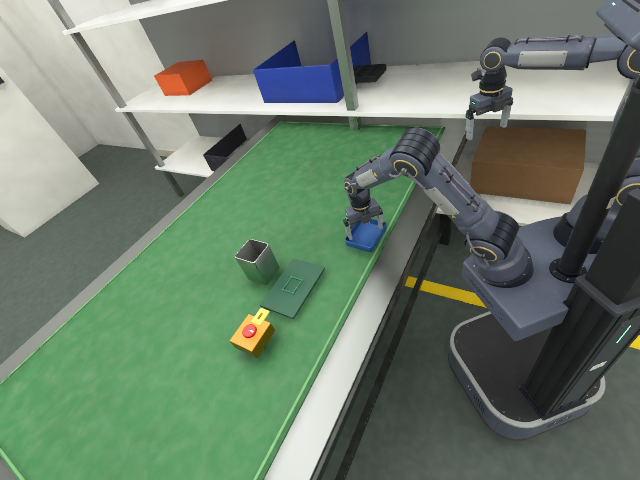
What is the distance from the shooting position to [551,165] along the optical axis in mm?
1665

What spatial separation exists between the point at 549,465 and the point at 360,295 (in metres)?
1.100

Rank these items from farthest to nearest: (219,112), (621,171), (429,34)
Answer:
(219,112) > (429,34) > (621,171)

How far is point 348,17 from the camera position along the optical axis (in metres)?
2.004

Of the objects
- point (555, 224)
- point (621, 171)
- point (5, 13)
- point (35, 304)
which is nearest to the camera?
point (621, 171)

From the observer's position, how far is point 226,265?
132.0 cm

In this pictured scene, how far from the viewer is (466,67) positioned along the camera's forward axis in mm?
1816

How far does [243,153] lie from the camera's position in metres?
1.990

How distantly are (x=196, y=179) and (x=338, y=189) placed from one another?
267.3cm

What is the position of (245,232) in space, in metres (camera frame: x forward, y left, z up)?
(1.439, 0.324, 0.033)

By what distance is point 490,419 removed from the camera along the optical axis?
4.425 ft

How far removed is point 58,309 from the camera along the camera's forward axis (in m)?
2.690

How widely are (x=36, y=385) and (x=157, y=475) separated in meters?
0.629

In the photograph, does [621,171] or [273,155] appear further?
[273,155]

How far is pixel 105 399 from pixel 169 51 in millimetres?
2934

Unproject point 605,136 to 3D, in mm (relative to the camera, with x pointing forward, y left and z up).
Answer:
(1805, -1560, 566)

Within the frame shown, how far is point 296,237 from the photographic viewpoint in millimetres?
1340

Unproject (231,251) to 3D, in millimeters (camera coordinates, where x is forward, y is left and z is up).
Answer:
(1372, 368, -48)

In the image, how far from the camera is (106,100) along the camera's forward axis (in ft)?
13.964

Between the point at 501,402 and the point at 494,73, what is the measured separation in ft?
3.901

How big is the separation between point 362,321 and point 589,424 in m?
1.193

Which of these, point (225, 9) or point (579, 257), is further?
point (225, 9)

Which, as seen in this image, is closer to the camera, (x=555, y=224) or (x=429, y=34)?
(x=555, y=224)
